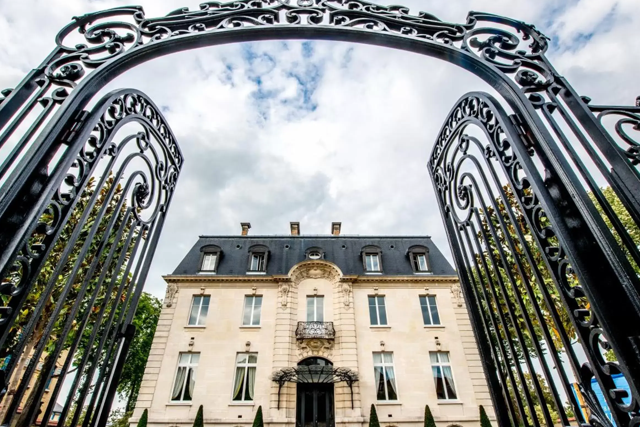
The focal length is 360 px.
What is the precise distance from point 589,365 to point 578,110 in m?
1.40

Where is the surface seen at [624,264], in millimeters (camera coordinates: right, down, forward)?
(1159, 192, 1386)

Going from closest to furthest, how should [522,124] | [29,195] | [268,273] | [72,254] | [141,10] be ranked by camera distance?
[29,195] < [522,124] < [141,10] < [72,254] < [268,273]

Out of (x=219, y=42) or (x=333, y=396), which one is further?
(x=333, y=396)

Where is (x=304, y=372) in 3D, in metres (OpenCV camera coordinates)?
(-0.59, 6.09, 13.92)

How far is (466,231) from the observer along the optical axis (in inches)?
104

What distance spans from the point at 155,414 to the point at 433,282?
40.1ft

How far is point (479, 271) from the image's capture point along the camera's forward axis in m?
2.34

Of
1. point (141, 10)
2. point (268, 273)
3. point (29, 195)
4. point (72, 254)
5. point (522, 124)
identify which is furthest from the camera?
point (268, 273)

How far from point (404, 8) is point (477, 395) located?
14610mm

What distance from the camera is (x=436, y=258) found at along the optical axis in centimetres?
1775

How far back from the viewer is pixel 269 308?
15692 millimetres

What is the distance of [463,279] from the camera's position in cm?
255

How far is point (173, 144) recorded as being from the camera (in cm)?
298

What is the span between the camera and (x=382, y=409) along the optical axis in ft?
44.1

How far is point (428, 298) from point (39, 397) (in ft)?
52.3

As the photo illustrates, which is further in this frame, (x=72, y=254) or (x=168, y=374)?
(x=168, y=374)

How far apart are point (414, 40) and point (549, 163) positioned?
4.31 feet

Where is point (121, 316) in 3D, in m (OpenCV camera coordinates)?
(-1.23, 0.63, 2.23)

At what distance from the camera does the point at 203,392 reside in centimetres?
1372

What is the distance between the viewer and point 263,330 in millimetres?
15078

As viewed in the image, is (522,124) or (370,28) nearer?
(522,124)

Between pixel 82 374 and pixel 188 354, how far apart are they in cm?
1418
